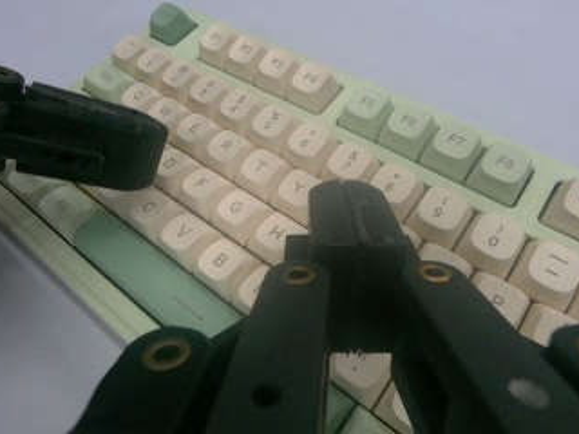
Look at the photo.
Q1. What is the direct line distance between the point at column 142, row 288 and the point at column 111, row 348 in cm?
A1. 3.7 cm

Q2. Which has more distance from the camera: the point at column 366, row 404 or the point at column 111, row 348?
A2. The point at column 111, row 348

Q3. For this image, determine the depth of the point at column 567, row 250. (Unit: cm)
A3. 11.5 cm

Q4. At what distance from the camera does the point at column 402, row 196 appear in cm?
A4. 13.4 cm

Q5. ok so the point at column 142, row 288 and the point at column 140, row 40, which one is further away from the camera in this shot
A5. The point at column 140, row 40

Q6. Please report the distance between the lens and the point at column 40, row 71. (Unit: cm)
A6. 26.0 cm

